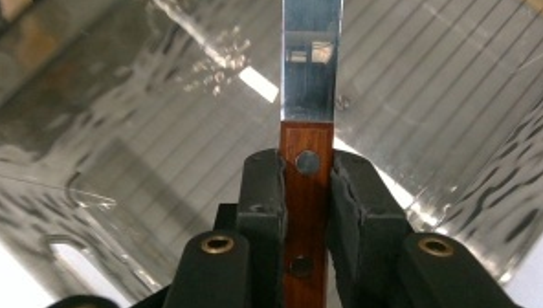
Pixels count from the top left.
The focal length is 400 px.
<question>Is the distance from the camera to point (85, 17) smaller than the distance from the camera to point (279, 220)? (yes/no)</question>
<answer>No</answer>
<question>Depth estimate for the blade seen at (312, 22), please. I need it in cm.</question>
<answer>8.7</answer>
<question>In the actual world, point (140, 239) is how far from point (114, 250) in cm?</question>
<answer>1.3</answer>
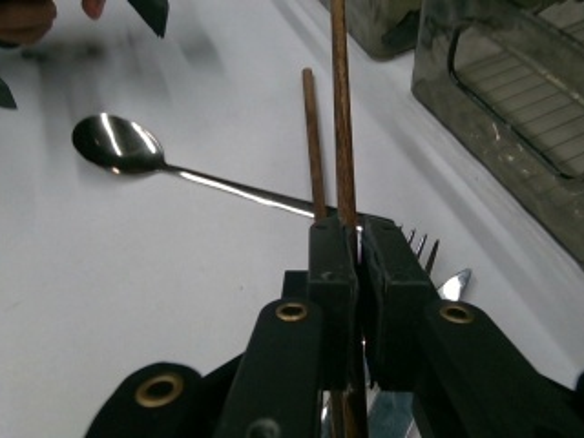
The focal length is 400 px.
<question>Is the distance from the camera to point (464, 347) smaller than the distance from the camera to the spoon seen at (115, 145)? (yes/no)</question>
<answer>Yes</answer>
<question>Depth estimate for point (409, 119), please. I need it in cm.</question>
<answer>22.1</answer>
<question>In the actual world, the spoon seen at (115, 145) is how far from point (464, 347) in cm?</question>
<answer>21.3</answer>
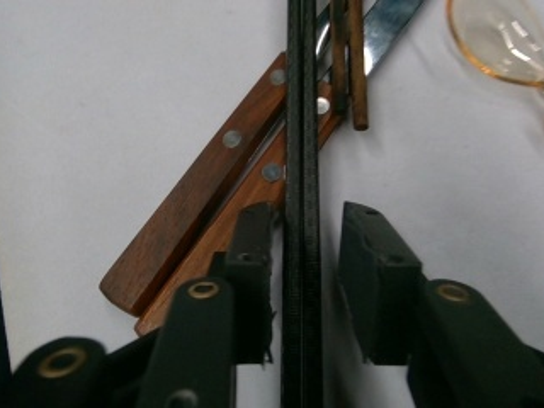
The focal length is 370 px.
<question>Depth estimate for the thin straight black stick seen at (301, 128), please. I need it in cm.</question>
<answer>10.6</answer>
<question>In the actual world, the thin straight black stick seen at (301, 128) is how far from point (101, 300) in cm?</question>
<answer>8.3</answer>
